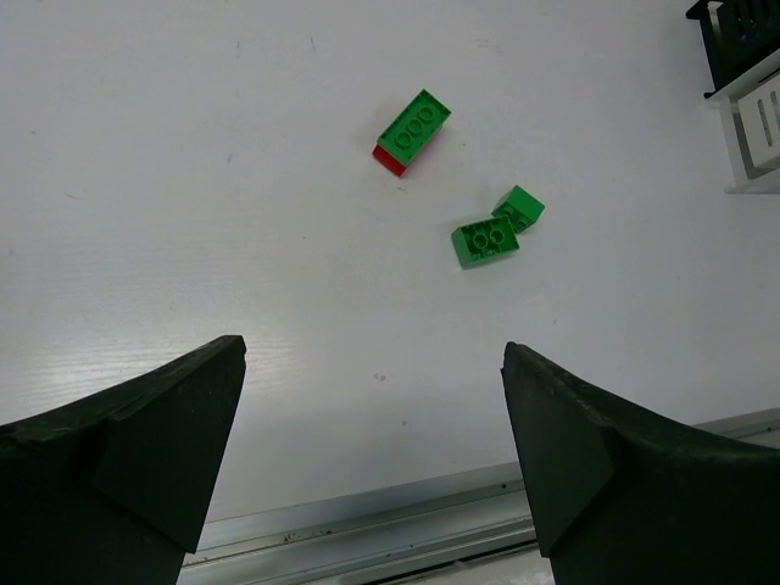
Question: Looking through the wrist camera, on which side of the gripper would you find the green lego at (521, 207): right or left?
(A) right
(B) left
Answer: A

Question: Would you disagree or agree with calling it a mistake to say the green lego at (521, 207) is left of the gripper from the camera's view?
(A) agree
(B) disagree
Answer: A

